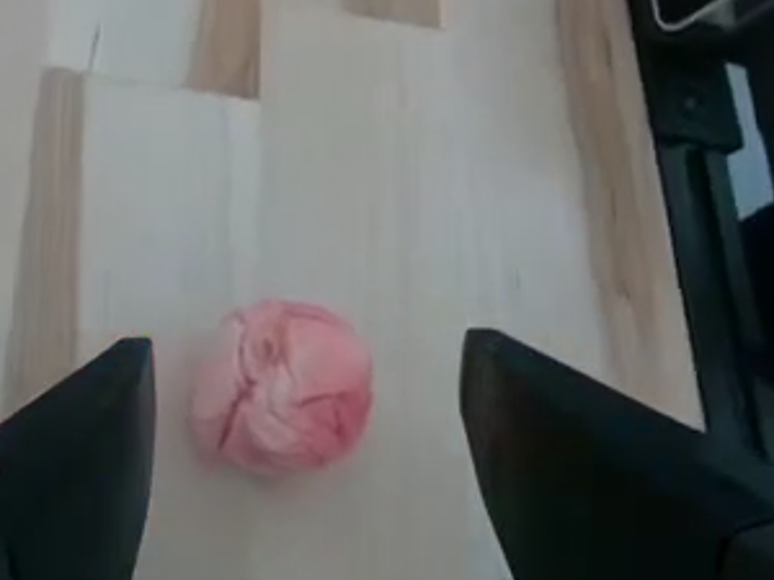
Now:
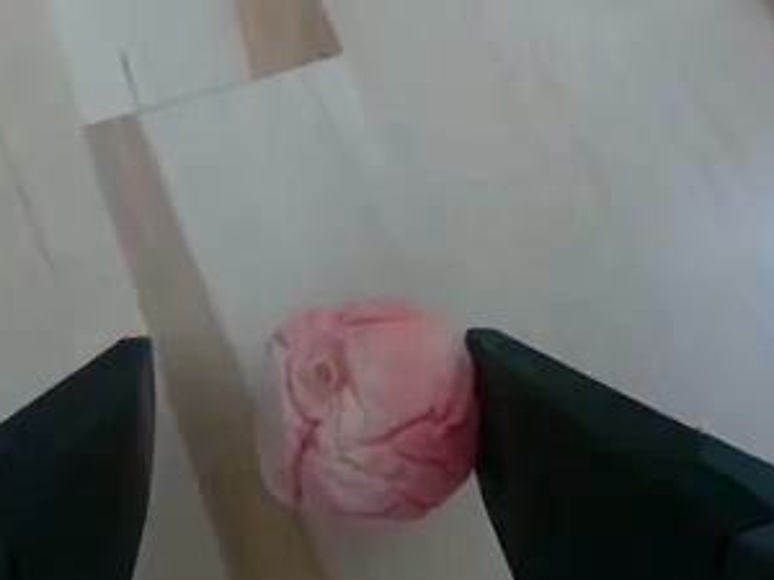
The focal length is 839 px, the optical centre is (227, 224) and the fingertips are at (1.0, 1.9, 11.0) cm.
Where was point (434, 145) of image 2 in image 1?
[297, 196]
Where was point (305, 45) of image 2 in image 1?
[235, 82]
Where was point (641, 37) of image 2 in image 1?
[483, 190]
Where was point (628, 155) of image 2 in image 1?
[436, 268]
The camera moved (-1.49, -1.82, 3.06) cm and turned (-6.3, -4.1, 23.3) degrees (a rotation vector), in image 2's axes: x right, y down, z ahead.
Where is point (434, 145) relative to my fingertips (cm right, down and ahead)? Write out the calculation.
Match in image 1: (297, 196)
Lens distortion: small
Without the rotation = (297, 196) rotated by (6.3, 4.1, -23.3) degrees = (322, 67)
Parallax in x = 322 - 434 = -112 px
Pixels from centre = 322 - 227 = 95 px
Depth = (focal length * move right - pixels from centre * move ahead) / parallax = (839 * (-1.49) - 95 * 3.06) / (-112) = (-1250.11 - 290.7) / (-112) = -1540.81 / (-112) = 13.8 cm
Right of the camera = (x - centre x) * depth / focal length = (434 - 227) * 13.8 / 839 = 3.4 cm
Down from the camera = (y - centre y) * depth / focal length = (145 - 224) * 13.8 / 839 = -1.3 cm
Offset = (right, down, depth) - fingertips = (3.4, -1.3, 13.8) - (1.0, 1.9, 11.0) = (2.4, -3.2, 2.8) cm
Is that point where the fingertips would close? no
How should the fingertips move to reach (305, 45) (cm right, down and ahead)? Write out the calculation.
Match in image 1: (235, 82)
Lens distortion: small
Without the rotation = (235, 82) rotated by (6.3, 4.1, -23.3) degrees = (217, -16)
Parallax in x = 217 - 305 = -88 px
Pixels from centre = 217 - 227 = -10 px
Depth = (focal length * move right - pixels from centre * move ahead) / parallax = (839 * (-1.49) - (-10) * 3.06) / (-88) = (-1250.11 - (-30.6)) / (-88) = -1219.51 / (-88) = 13.9 cm
Right of the camera = (x - centre x) * depth / focal length = (305 - 227) * 13.9 / 839 = 1.3 cm
Down from the camera = (y - centre y) * depth / focal length = (45 - 224) * 13.9 / 839 = -3.0 cm
Offset = (right, down, depth) - fingertips = (1.3, -3.0, 13.9) - (1.0, 1.9, 11.0) = (0.3, -4.9, 2.9) cm
Is that point where the fingertips would close? no
